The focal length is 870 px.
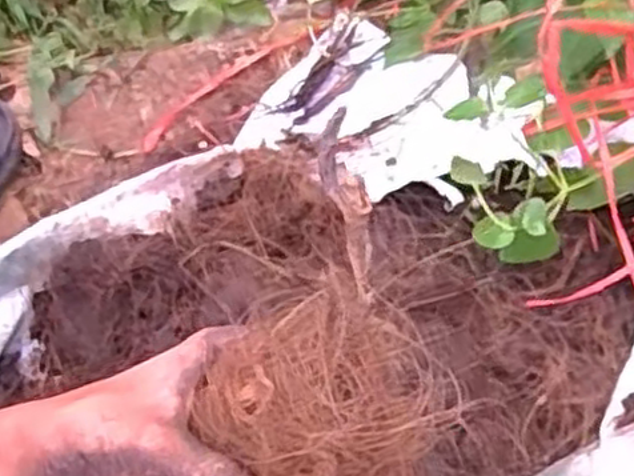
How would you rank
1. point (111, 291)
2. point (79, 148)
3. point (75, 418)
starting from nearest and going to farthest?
point (75, 418), point (111, 291), point (79, 148)

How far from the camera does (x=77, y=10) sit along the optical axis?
2.446 ft

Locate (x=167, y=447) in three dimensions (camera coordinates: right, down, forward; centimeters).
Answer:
(-5.5, 7.7, 31.5)

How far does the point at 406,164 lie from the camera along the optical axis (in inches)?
27.37

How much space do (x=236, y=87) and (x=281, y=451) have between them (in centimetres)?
49.0

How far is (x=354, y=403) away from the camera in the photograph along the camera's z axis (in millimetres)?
298

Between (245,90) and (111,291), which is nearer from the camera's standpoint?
(111,291)

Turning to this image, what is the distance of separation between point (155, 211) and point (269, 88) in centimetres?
14.5

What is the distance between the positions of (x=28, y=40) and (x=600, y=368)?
0.519m

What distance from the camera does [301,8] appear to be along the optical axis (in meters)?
0.771

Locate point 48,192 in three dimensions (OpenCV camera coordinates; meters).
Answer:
(-0.217, -0.037, 0.684)

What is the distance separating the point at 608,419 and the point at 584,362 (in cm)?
4.7

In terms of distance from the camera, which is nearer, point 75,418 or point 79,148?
point 75,418

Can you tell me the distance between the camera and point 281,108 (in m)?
0.711

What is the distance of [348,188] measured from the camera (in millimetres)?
295

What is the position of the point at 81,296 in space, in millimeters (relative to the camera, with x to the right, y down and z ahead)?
(-170, 42, 616)

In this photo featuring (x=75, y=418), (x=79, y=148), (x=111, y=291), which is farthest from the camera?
(x=79, y=148)

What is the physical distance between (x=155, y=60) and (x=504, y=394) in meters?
0.391

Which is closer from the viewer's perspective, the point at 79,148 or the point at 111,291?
the point at 111,291

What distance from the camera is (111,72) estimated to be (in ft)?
2.404

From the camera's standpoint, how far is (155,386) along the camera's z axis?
354 millimetres

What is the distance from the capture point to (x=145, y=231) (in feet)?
2.157

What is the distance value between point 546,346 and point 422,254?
0.112 meters
